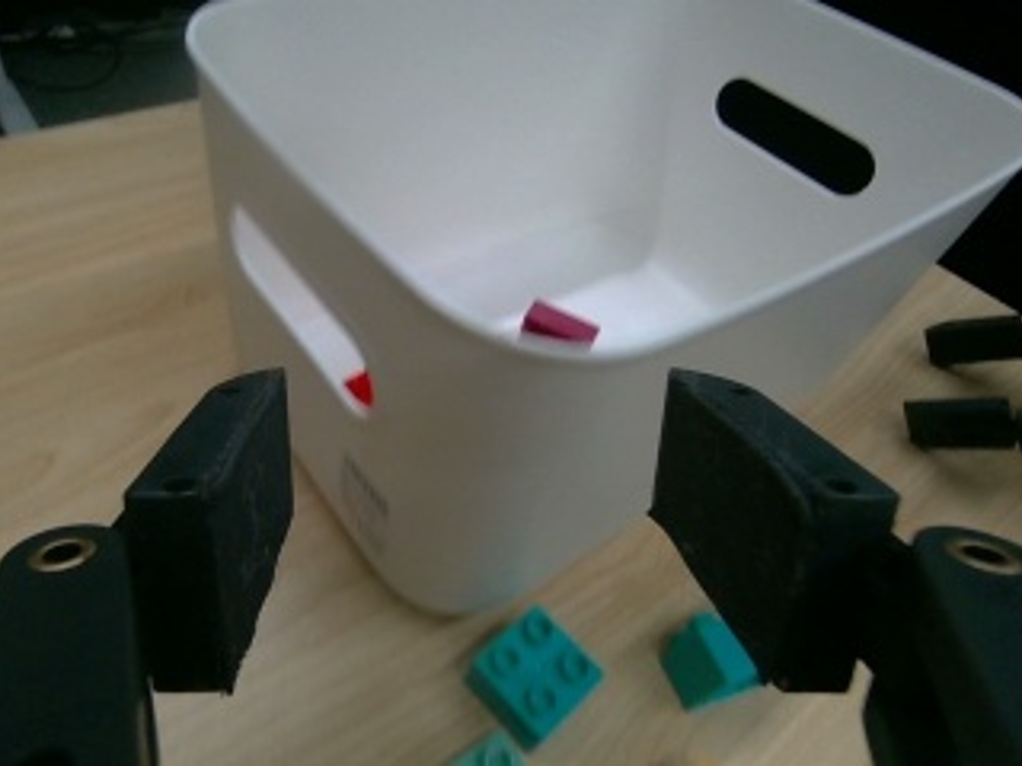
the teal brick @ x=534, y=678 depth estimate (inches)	8.7
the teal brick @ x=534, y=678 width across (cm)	3.5
